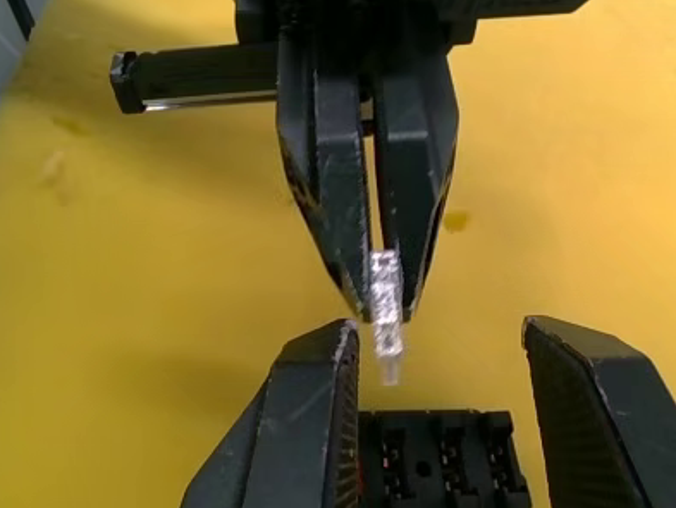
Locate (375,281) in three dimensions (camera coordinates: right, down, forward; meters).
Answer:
(0.007, 0.005, 0.116)

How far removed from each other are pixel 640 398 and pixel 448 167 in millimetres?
70

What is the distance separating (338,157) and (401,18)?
41mm

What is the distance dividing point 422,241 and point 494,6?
0.066 meters

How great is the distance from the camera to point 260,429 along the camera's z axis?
0.070 m

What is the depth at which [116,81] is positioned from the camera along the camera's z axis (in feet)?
0.549

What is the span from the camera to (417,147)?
129 millimetres

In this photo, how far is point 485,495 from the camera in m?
0.183

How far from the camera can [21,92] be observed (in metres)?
0.263

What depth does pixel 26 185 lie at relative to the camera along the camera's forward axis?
9.41 inches

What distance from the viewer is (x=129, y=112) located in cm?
17.2

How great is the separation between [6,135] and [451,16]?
17.4 cm

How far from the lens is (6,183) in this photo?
23.8 centimetres

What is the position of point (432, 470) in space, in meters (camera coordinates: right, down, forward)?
(0.027, 0.061, 0.185)

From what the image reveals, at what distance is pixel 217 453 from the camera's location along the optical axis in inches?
2.73

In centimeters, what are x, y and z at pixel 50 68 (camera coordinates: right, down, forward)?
(-11.2, -7.3, 27.4)

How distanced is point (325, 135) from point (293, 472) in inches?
3.10
